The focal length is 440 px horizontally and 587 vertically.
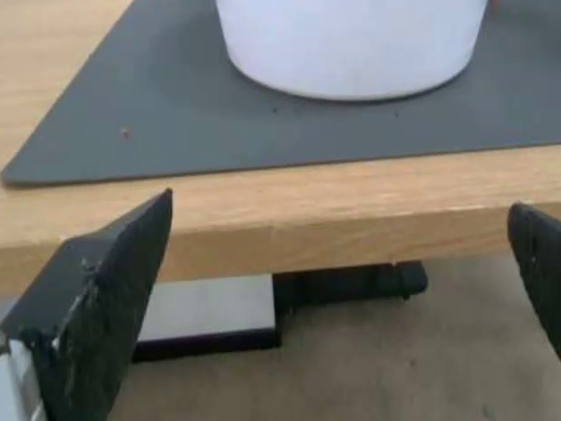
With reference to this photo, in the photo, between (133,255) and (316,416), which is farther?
(316,416)

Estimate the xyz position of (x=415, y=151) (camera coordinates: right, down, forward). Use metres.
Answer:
(0.071, -0.023, 0.227)

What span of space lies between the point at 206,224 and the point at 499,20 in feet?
0.994

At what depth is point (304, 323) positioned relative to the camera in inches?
46.28

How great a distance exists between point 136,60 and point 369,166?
20.8 cm

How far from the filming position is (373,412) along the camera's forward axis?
96.9 cm

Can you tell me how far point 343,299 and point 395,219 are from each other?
1.038 m

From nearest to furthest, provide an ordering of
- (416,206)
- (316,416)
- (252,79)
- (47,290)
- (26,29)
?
(47,290) < (416,206) < (252,79) < (26,29) < (316,416)

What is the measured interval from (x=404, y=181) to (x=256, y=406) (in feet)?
2.880

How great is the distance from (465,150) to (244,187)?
0.117m

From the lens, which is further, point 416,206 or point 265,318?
point 265,318

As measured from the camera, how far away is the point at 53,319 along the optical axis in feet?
0.261

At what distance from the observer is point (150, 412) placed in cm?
102.2

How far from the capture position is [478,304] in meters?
1.176

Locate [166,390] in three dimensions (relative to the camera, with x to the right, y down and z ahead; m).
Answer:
(-0.273, 0.325, 1.061)

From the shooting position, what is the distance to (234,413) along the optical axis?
3.291 ft

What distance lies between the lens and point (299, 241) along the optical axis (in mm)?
202

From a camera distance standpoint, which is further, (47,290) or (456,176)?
(456,176)

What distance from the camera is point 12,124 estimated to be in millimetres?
277

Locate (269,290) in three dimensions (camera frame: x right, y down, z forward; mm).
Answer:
(-26, 149, 1094)

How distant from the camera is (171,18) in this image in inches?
16.49

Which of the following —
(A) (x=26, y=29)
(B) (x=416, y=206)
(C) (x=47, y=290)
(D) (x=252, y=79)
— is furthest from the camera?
(A) (x=26, y=29)

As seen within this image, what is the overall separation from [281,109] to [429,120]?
3.44 inches
